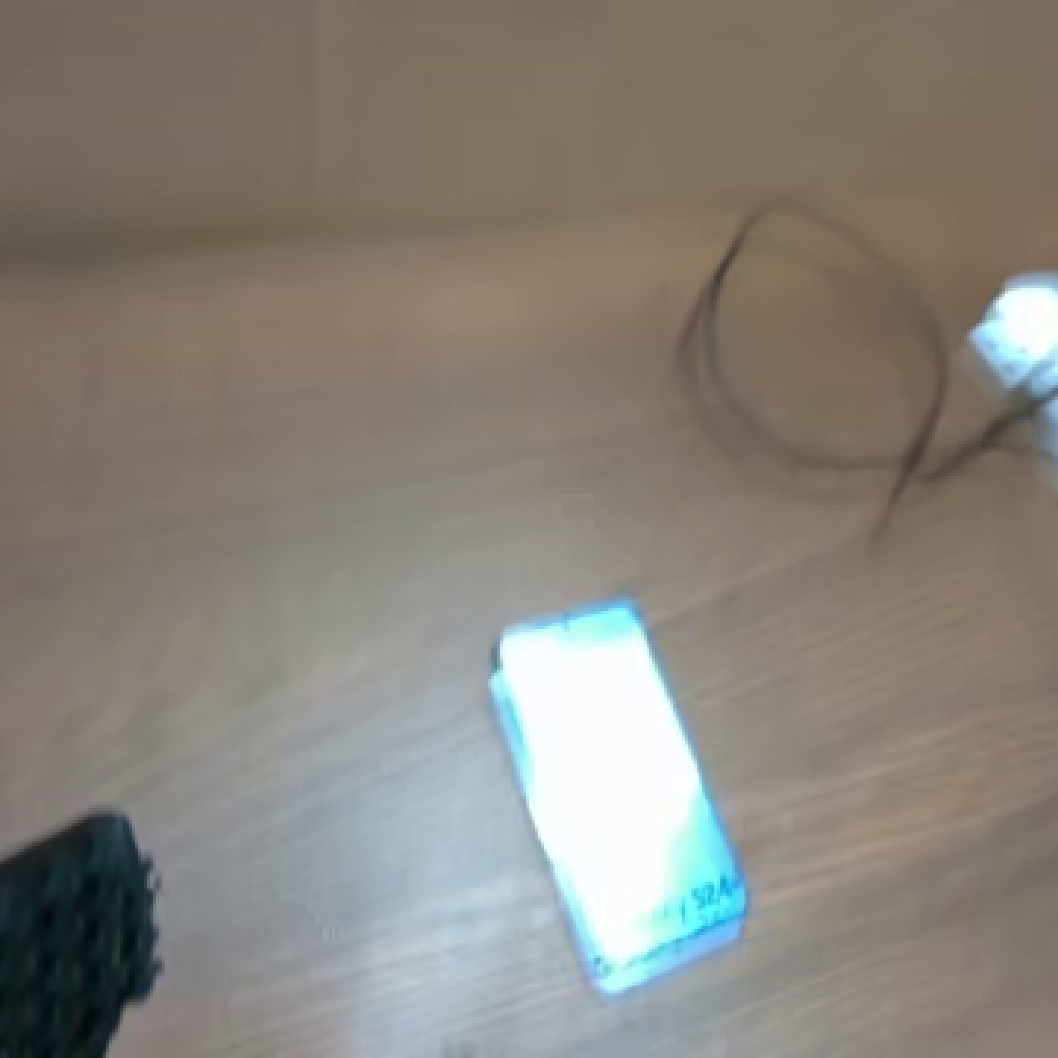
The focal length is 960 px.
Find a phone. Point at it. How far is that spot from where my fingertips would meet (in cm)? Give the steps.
Where the fingertips would meet: at (598, 868), depth: about 9.5 cm
Phone: at (636, 841), depth: about 43.5 cm
Ahead = object depth - fingertip depth = 43.5 - 9.5 = 34.0 cm
Right of the fingertips: about 1.4 cm
Down from the fingertips: about 10.8 cm
Total distance = sqrt(ahead^2 + right^2 + down^2) = sqrt(34.0^2 + 1.4^2 + 10.8^2) = 35.7 cm
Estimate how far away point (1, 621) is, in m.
0.423
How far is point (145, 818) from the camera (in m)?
0.400
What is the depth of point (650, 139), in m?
0.581
